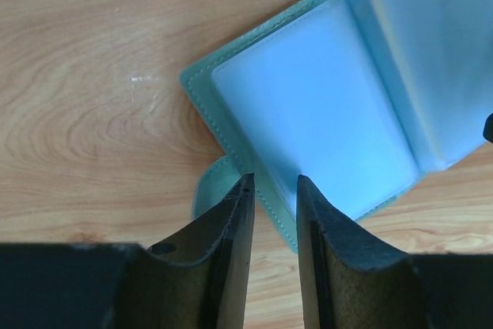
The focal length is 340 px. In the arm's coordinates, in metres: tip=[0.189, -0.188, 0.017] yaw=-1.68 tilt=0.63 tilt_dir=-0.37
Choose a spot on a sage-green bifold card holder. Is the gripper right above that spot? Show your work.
Sage-green bifold card holder: at (347, 98)
Spot straight below the gripper: (272, 178)
Offset right in the image ≈ 0.032 m
Offset up in the image ≈ 0.036 m
Image right, in the arm's axes = (cos(yaw), sin(yaw)) = (cos(-1.68), sin(-1.68)) = (-0.109, -0.994)
Image up, in the arm's axes = (-sin(yaw), cos(yaw)) = (0.994, -0.109)
Move = offset right × image right + offset up × image up = 0.032 × (-0.109, -0.994) + 0.036 × (0.994, -0.109) = (0.032, -0.036) m
Target = tip + move = (0.189, -0.188) + (0.032, -0.036) = (0.221, -0.224) m
Distance to move = √(0.032² + (-0.036)²) = 0.048 m
Lined up (within 0.02 m)? 0.048 ≥ 0.02, so no
